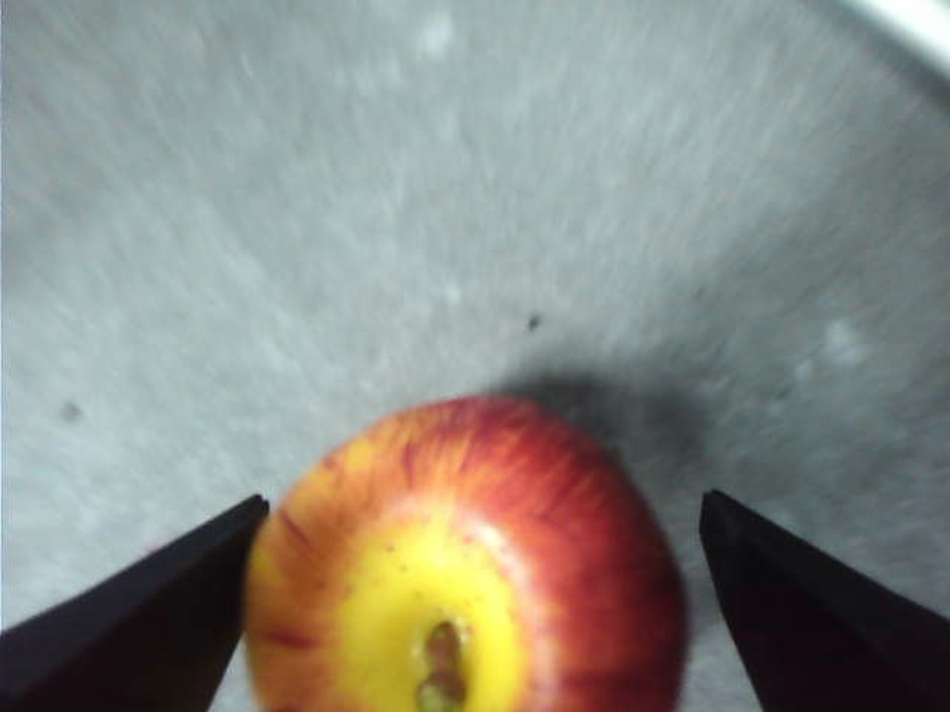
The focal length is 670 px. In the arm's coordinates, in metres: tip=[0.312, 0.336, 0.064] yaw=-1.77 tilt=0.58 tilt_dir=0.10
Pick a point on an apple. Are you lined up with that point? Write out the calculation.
Apple: at (466, 562)
Where the gripper would land: (492, 514)
Gap right in the image ≈ 0.002 m
Gap up in the image ≈ -0.005 m
Image right, in the arm's axes = (cos(yaw), sin(yaw)) = (cos(-1.77), sin(-1.77)) = (-0.198, -0.980)
Image up, in the arm's axes = (-sin(yaw), cos(yaw)) = (0.980, -0.198)
Move = gap right · image right + gap up · image up = 0.002 · (-0.198, -0.980) + (-0.005) · (0.980, -0.198) = (-0.005, -0.001) m
New position = tip + move = (0.312, 0.336) + (-0.005, -0.001) = (0.307, 0.335) m
Distance to move = √((-0.005)² + (-0.001)²) = 0.005 m
Lined up (within 0.02 m)? 0.005 < 0.02, so yes
